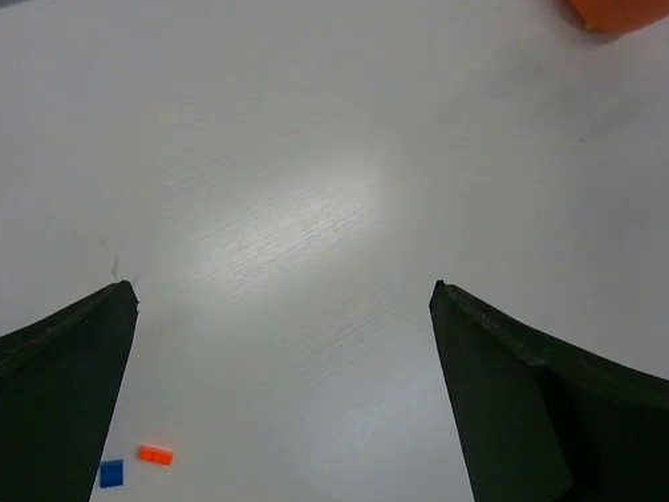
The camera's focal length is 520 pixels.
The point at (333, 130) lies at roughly 46.2 centimeters from the camera.
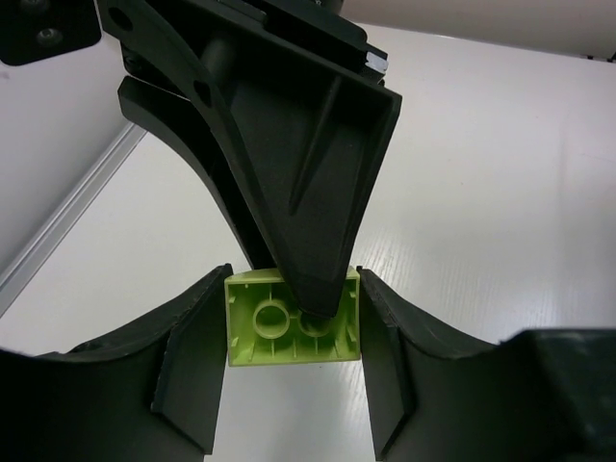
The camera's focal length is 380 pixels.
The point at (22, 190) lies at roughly 48.0 centimeters from the camera.
